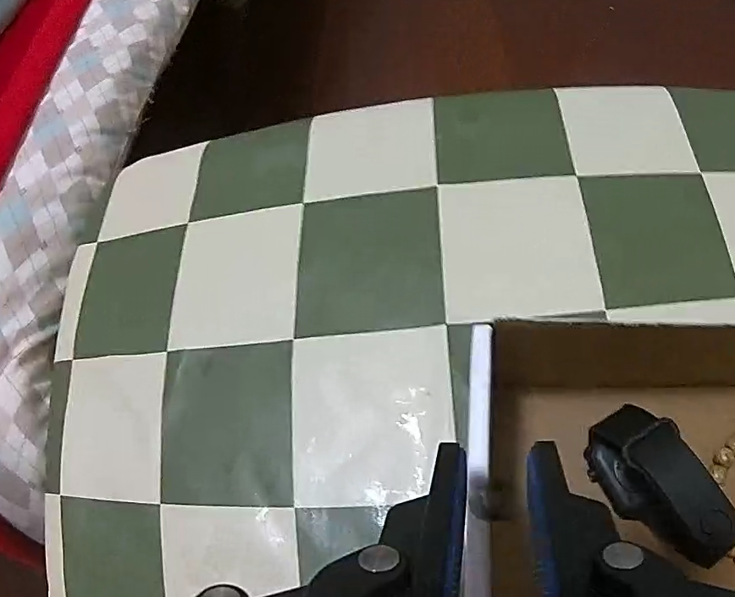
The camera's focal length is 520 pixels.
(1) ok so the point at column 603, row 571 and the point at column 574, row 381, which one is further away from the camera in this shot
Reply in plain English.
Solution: Given the point at column 603, row 571 and the point at column 574, row 381, the farther one from the lens is the point at column 574, row 381.
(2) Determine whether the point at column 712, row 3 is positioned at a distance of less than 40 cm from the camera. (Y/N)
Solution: N.
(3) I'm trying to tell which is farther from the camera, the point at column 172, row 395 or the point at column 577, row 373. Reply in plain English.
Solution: Of the pair the point at column 172, row 395 and the point at column 577, row 373, the one farther out is the point at column 172, row 395.
